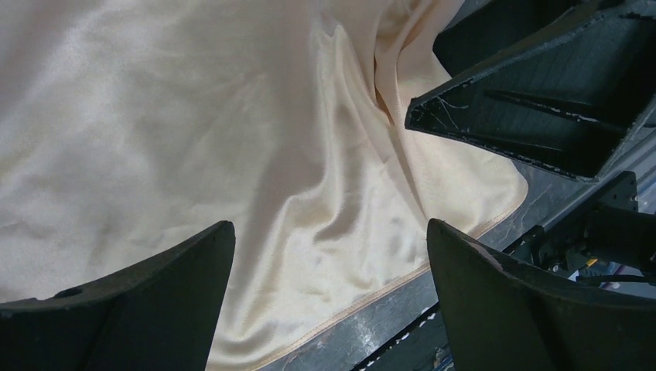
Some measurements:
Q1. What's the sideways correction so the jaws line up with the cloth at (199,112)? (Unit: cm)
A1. About 8.2 cm left, I think.

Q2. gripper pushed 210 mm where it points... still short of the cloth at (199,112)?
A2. No

